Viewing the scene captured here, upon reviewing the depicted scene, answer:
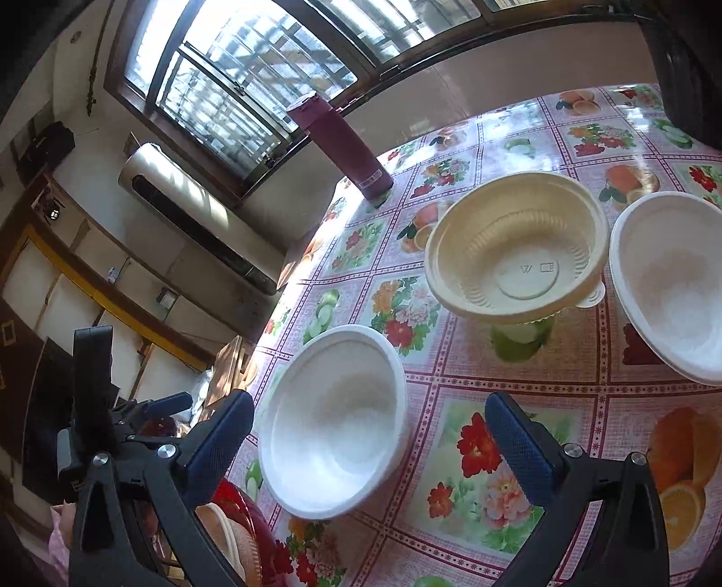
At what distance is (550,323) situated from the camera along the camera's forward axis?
0.166 m

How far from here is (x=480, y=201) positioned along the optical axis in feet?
0.732

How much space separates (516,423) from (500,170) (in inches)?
12.68

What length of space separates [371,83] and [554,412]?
1.372m

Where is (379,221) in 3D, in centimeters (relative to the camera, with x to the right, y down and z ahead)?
(1.6, -13.6, 40.8)

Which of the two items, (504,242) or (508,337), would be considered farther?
(504,242)

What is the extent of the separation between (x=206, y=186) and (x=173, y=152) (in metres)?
0.410

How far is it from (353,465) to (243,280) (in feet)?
6.275

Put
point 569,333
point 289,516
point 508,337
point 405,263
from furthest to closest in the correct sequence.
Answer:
point 405,263 > point 289,516 > point 508,337 > point 569,333

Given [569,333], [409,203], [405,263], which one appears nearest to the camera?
[569,333]

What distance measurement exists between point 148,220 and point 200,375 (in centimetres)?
122.6

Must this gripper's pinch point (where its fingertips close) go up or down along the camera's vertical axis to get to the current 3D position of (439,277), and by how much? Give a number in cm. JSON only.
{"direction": "up", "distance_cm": 6.2}

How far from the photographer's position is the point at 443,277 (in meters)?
0.206

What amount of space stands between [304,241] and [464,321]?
135.4cm

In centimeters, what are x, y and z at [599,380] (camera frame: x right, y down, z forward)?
(14.2, 4.3, 12.3)

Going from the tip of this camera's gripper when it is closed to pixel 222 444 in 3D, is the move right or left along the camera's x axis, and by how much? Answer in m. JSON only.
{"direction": "left", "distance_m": 0.051}

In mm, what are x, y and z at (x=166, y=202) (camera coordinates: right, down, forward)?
(-1303, -697, 1341)

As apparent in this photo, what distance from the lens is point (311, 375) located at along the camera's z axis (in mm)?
247

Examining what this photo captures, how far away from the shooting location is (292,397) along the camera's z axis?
244mm

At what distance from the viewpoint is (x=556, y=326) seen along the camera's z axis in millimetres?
162

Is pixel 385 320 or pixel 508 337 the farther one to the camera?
pixel 385 320

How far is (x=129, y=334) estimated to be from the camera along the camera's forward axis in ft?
4.689

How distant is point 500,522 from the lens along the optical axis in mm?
116

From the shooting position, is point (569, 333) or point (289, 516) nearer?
point (569, 333)

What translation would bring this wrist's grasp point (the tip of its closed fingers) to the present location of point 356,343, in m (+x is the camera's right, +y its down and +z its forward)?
(-0.011, -0.011, 0.090)

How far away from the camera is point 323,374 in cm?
24.6

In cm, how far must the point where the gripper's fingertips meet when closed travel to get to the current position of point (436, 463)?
9.2
